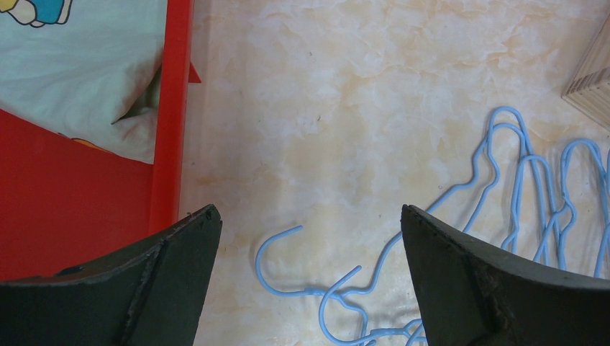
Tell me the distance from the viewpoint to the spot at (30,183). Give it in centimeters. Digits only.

25.1

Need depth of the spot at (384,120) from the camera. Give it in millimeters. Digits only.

289

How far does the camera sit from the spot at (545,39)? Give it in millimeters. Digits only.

313

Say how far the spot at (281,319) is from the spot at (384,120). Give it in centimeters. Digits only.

19.9

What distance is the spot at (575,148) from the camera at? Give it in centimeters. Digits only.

30.6

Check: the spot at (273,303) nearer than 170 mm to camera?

No

